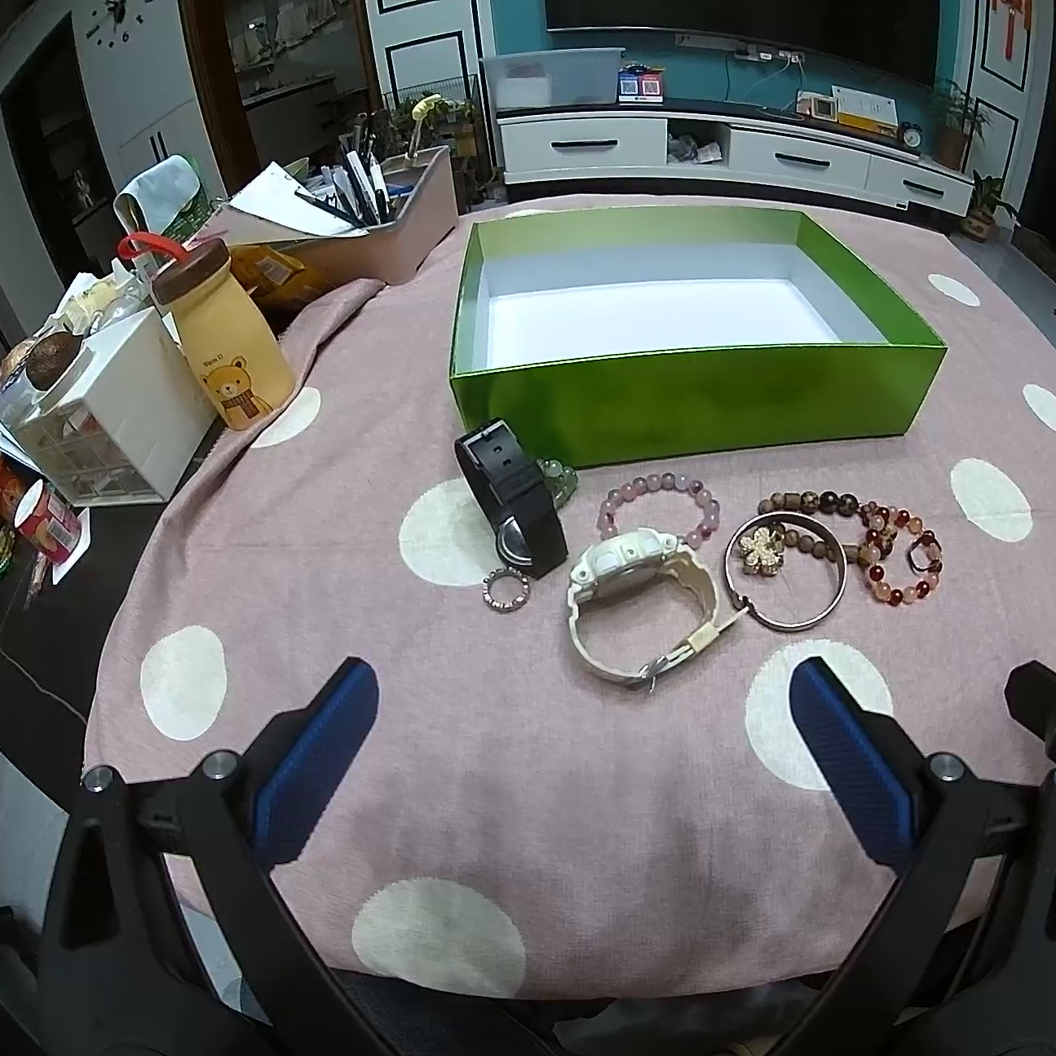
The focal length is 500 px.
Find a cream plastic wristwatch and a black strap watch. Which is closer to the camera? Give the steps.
Cream plastic wristwatch: at (639, 604), depth ≈ 22.6 cm
Black strap watch: at (513, 498), depth ≈ 20.2 cm
Compare the depths: 20.2 < 22.6
Closer to the camera: black strap watch
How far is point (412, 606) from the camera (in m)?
0.23
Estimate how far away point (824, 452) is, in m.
0.28
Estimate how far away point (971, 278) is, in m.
0.44
